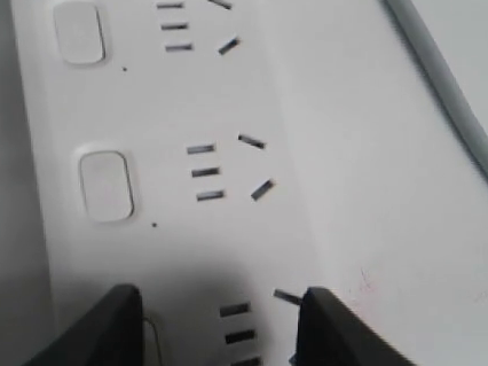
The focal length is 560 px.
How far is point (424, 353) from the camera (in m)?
0.182
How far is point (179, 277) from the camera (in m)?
0.136
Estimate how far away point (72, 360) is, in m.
0.084
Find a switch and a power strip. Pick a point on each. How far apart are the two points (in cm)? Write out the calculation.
Switch: at (151, 364), depth ≈ 13.0 cm
Power strip: at (193, 235), depth ≈ 14.0 cm
Difference in the image plane ≈ 3.0 cm
Depth difference = 14.0 − 13.0 = 1.0 cm
Distance = √(difference in the image plane² + depth difference²) = √(3.0² + 1.0²) = 3.2 cm
